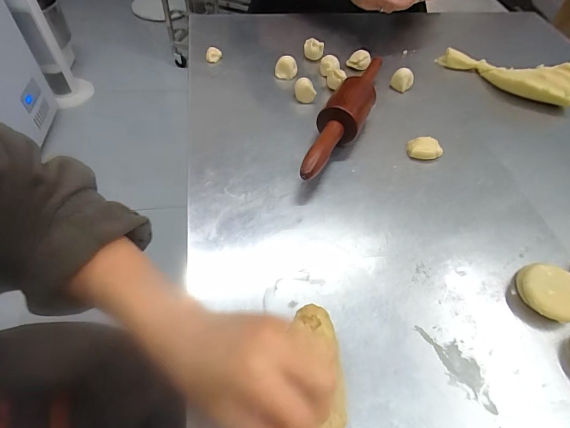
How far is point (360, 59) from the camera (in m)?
0.61
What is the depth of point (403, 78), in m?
0.57
